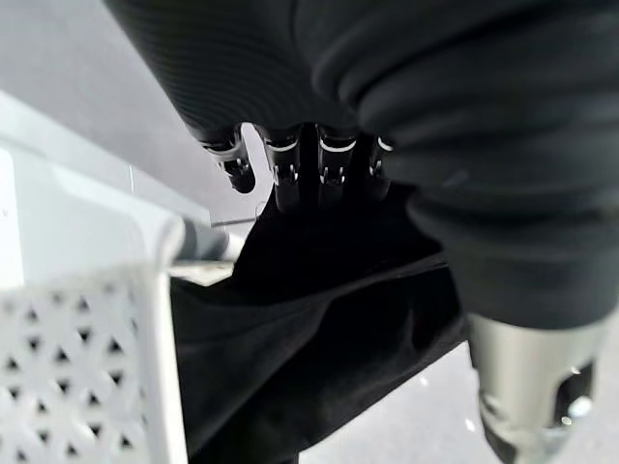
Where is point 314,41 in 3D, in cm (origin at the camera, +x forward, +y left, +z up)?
(4.8, 0.0, 3.3)

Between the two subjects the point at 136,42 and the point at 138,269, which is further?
the point at 138,269

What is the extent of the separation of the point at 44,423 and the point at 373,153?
155mm

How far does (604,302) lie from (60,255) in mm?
308

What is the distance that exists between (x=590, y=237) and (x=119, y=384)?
0.433 feet

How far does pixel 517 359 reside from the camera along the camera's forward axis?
0.199 feet

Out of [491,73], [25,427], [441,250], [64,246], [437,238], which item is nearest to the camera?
[491,73]

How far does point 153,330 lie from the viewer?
111mm

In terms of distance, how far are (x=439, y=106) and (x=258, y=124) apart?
0.167 feet

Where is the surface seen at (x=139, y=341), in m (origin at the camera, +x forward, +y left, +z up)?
(0.107, 0.062, -0.032)

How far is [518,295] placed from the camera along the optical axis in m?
0.054

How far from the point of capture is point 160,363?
0.112m

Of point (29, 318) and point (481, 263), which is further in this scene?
point (29, 318)

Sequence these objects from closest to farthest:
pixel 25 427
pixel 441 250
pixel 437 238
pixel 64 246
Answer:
pixel 437 238, pixel 25 427, pixel 441 250, pixel 64 246

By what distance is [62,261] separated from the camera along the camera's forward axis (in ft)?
0.775

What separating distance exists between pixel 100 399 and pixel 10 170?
0.653ft

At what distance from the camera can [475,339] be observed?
6.8 centimetres

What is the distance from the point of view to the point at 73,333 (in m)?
0.101

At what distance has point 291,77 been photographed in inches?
2.42

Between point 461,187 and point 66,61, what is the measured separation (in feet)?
2.226

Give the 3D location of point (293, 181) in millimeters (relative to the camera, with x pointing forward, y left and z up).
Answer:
(156, 12, 35)

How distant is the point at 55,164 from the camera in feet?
0.803

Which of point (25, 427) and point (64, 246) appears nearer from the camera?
point (25, 427)
